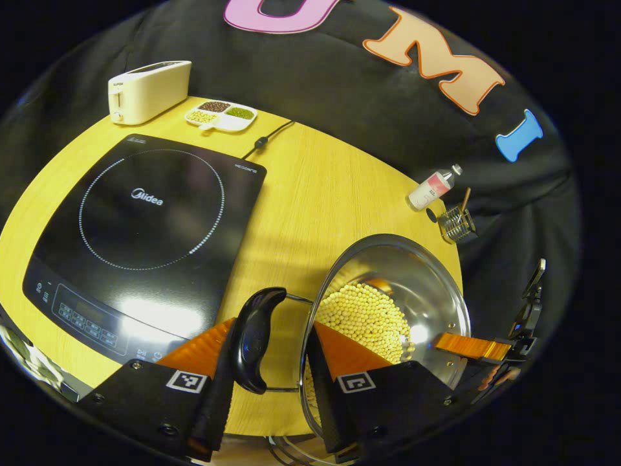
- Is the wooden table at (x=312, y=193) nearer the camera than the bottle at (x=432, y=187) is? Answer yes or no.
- yes
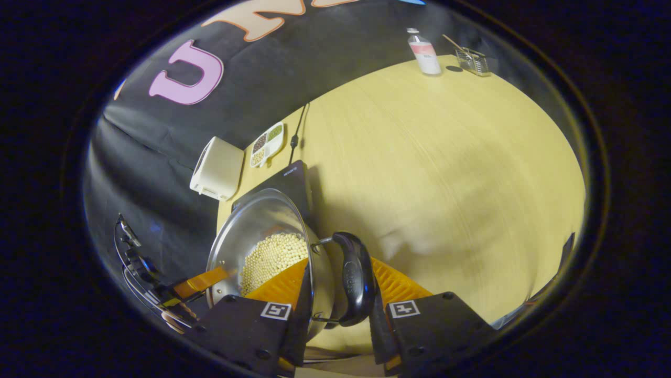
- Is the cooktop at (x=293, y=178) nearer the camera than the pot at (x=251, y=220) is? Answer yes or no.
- no
